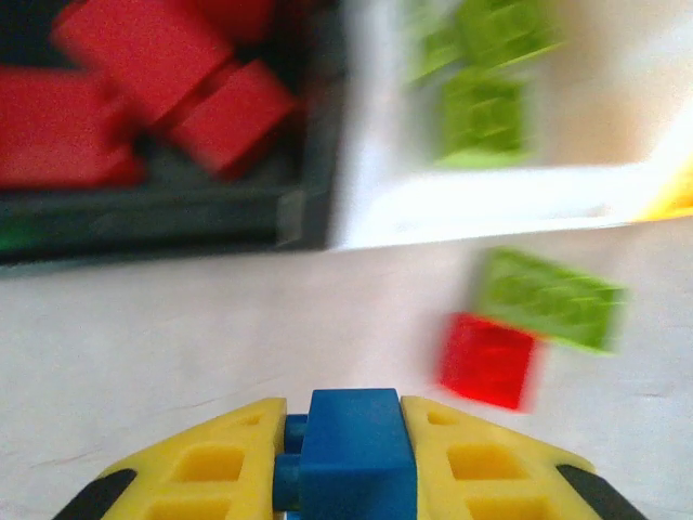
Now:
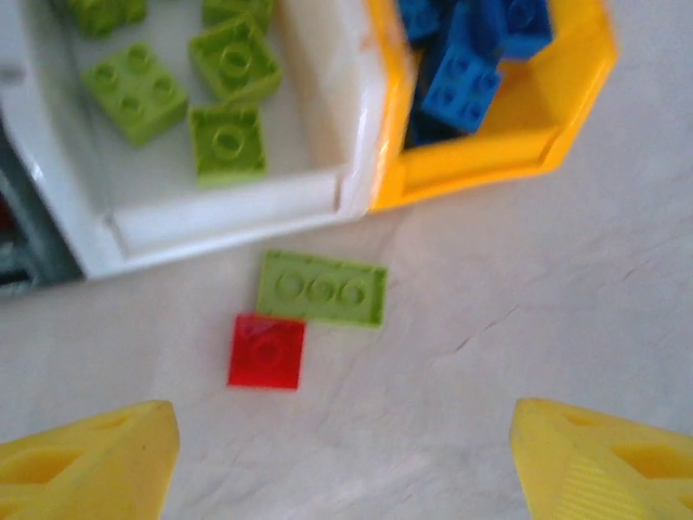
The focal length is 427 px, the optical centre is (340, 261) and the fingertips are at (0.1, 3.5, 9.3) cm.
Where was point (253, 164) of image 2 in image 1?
[507, 147]
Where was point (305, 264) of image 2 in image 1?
[530, 270]
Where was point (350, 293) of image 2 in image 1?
[572, 309]
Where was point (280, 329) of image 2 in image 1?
[499, 338]
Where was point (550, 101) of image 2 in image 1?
out of view
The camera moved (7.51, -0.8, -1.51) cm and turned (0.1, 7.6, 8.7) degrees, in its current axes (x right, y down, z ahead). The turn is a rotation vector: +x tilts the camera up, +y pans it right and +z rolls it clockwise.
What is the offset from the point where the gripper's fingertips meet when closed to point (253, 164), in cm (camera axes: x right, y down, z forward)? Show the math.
Same point in image 1: (507, 147)
Lens distortion: small
Corrected for the turn = (507, 147) rotated by (-0.1, -7.6, -8.7) degrees = (427, 133)
Shift in x = 427 - 253 = 174 px
Pixels from centre = 427 - 340 = 87 px
Depth = (focal length * move right - pixels from centre * move ahead) / shift = (427 * 7.51 - 87 * (-1.51)) / 174 = (3206.77 - (-131.37)) / 174 = 3338.14 / 174 = 19.2 cm
Right of the camera = (x - centre x) * depth / focal length = (253 - 340) * 19.2 / 427 = -3.9 cm
Down from the camera = (y - centre y) * depth / focal length = (164 - 261) * 19.2 / 427 = -4.4 cm
Offset = (right, down, depth) - fingertips = (-3.9, -4.4, 19.2) - (0.1, 3.5, 9.3) = (-4.0, -7.9, 9.9) cm
Between the fingers? no
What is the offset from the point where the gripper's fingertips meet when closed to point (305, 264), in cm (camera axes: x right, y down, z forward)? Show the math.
Same point in image 1: (530, 270)
Lens distortion: small
Corrected for the turn = (530, 270) rotated by (-0.1, -7.6, -8.7) degrees = (465, 247)
Shift in x = 465 - 305 = 160 px
Pixels from centre = 465 - 340 = 125 px
Depth = (focal length * move right - pixels from centre * move ahead) / shift = (427 * 7.51 - 125 * (-1.51)) / 160 = (3206.77 - (-188.75)) / 160 = 3395.52 / 160 = 21.2 cm
Right of the camera = (x - centre x) * depth / focal length = (305 - 340) * 21.2 / 427 = -1.7 cm
Down from the camera = (y - centre y) * depth / focal length = (264 - 261) * 21.2 / 427 = 0.1 cm
Offset = (right, down, depth) - fingertips = (-1.7, 0.1, 21.2) - (0.1, 3.5, 9.3) = (-1.8, -3.4, 11.9) cm
Between the fingers? no
